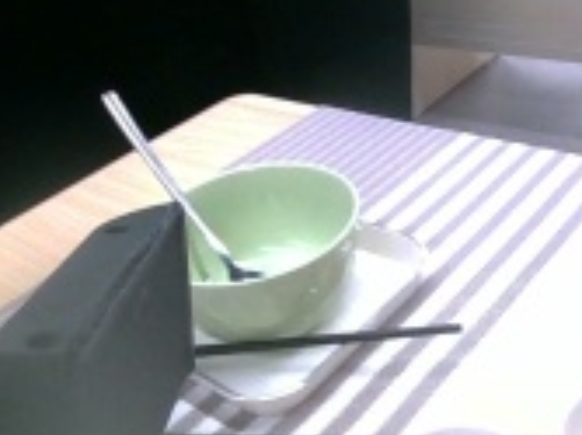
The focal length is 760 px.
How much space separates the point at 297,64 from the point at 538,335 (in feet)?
3.407

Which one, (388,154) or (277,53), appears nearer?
(388,154)

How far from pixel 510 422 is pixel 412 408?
4.7 cm

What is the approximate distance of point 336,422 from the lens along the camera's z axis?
36.9 centimetres

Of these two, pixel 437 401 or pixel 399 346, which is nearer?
pixel 437 401

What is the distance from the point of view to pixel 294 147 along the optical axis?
630 mm

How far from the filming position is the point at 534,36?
5.686ft

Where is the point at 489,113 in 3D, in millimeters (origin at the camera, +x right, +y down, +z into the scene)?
(542, -284, 2011)

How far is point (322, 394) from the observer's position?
38.6 cm

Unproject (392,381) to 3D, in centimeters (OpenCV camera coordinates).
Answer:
(5.2, 8.3, 38.3)

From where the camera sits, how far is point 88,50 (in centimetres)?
107.8

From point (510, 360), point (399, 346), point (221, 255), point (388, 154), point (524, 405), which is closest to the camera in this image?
point (524, 405)

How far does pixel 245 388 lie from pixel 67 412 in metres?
0.345

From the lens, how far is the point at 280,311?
0.383m

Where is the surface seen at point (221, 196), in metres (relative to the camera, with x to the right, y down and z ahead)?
(-0.041, -0.013, 0.466)

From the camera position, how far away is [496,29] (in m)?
1.798

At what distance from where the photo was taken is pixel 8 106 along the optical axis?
1.016 m

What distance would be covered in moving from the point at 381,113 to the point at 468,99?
664 mm

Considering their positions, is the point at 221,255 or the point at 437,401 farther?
the point at 221,255

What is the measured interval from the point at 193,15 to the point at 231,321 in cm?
88.9

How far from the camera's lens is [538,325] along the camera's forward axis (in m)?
0.393

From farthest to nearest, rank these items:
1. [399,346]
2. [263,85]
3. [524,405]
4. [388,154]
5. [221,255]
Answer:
1. [263,85]
2. [388,154]
3. [221,255]
4. [399,346]
5. [524,405]

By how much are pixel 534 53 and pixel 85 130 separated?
3.688 ft
